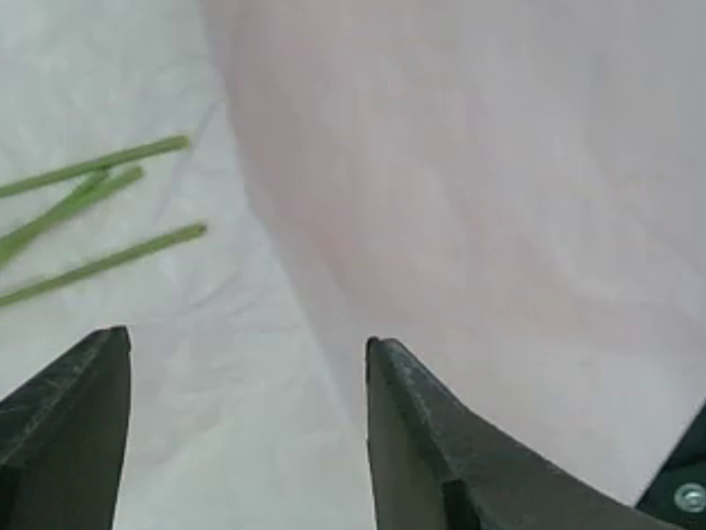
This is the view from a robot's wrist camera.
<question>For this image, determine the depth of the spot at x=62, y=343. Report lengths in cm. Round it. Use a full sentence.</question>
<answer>In this image, the depth of the spot at x=62, y=343 is roughly 45 cm.</answer>
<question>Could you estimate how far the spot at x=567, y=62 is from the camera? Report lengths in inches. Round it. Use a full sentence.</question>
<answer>The distance between the lens and the spot at x=567, y=62 is 16 in.</answer>
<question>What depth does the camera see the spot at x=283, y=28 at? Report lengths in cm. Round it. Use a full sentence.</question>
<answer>The spot at x=283, y=28 is at a depth of 43 cm.</answer>
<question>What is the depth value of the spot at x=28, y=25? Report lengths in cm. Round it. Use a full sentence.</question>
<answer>Relative to the camera, the spot at x=28, y=25 sits at a depth of 45 cm.</answer>
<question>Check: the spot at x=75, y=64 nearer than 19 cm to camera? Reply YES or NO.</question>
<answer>NO</answer>
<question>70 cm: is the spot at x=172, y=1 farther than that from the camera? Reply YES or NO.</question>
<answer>NO</answer>
